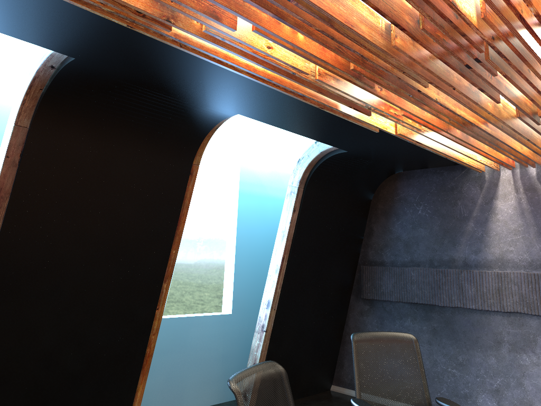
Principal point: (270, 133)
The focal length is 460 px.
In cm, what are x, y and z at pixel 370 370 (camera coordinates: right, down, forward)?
(75, 179, 351)

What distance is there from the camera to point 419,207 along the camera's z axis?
6.35m

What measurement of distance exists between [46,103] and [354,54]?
7.73 ft

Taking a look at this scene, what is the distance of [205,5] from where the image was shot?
2342mm

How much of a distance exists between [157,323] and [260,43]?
125 inches

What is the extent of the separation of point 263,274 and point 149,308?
256 cm

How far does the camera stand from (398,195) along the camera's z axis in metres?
6.61

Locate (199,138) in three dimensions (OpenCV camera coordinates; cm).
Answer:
(-69, 5, 452)

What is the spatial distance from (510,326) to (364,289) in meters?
1.94

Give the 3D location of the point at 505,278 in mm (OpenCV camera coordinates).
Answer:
(2740, 1695, 5406)

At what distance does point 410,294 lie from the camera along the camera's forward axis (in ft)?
20.2

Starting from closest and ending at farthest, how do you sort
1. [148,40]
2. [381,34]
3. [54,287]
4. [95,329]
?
[381,34] → [148,40] → [54,287] → [95,329]

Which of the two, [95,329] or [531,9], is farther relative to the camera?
[95,329]

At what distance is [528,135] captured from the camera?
427 centimetres

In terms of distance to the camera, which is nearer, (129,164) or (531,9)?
(531,9)

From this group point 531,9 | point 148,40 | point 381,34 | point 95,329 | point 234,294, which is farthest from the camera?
point 234,294

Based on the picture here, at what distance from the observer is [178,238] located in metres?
4.61

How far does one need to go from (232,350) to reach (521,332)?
137 inches

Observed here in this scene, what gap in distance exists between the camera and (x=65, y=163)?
375 cm

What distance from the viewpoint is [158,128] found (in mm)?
4211

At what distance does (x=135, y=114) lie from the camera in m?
3.99

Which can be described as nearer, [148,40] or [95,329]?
[148,40]

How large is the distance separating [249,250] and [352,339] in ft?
10.2
